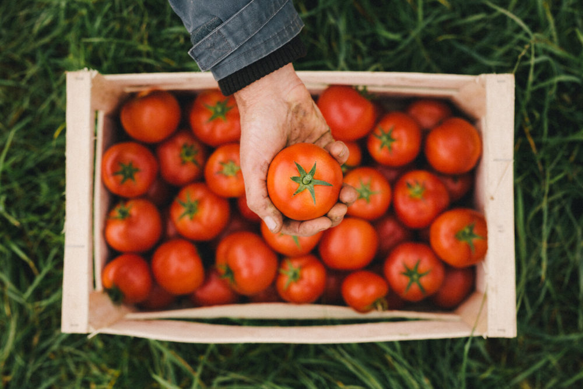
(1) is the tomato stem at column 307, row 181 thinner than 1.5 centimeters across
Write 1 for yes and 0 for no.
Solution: 0
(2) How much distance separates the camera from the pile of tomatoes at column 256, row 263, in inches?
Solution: Around 23.9 inches
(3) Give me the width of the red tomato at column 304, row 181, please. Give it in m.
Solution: Around 0.070 meters
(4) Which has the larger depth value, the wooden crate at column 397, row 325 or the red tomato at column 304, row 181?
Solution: The wooden crate
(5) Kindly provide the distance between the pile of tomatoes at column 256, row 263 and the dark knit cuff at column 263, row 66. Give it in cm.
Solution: Around 21.3 centimeters
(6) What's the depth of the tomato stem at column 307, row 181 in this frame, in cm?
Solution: Around 48.4 centimeters
